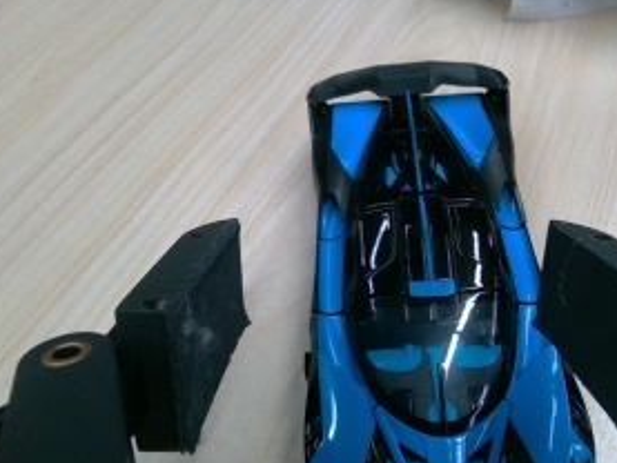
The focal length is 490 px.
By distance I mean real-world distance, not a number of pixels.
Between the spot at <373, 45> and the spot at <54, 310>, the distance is 6.9 inches.
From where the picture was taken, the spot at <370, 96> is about 6.7 inches away.
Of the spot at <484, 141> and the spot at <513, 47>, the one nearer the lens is the spot at <484, 141>.
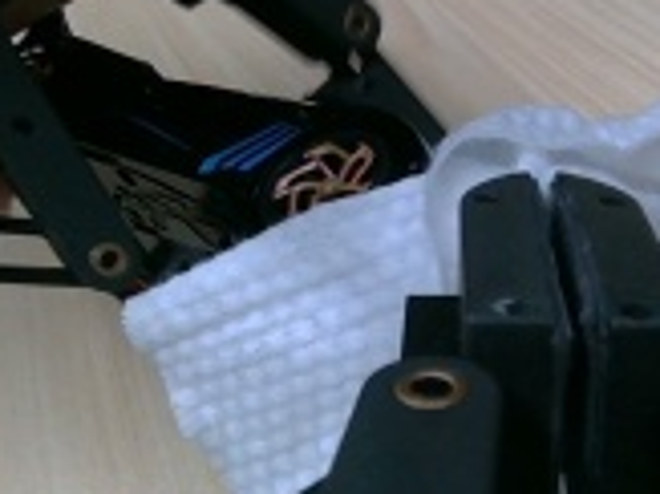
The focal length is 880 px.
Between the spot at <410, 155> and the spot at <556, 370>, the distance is 3.6 inches.
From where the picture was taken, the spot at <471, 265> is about 3.2 inches away.
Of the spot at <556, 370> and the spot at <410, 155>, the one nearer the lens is the spot at <556, 370>.
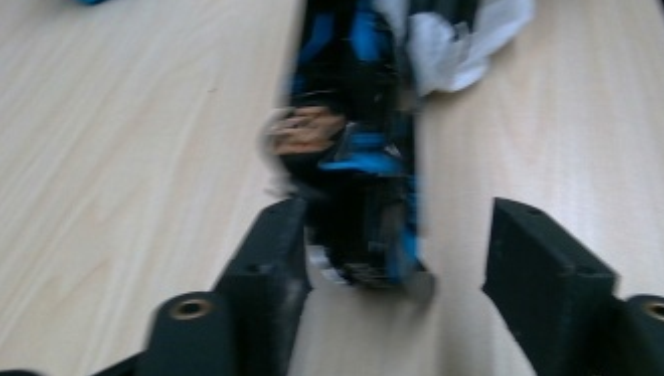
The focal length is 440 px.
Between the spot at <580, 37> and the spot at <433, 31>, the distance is 3.5 inches.
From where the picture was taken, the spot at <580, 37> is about 8.0 inches away.
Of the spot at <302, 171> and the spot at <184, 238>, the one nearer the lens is the spot at <302, 171>.
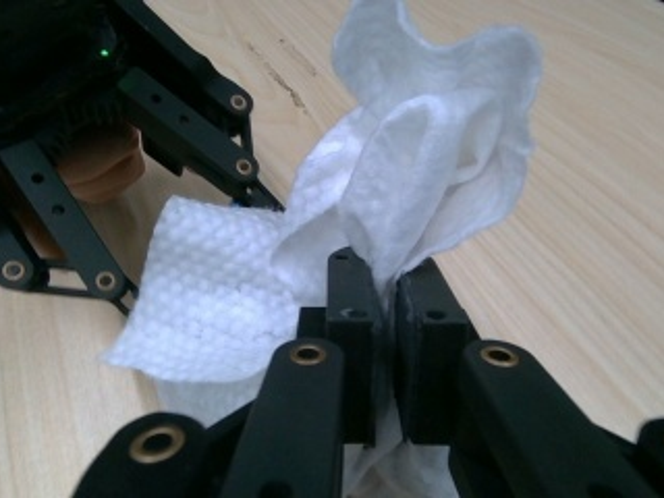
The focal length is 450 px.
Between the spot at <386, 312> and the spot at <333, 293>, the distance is 0.7 inches.
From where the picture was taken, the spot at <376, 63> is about 3.8 inches away.
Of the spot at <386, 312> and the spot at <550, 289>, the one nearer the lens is the spot at <386, 312>.
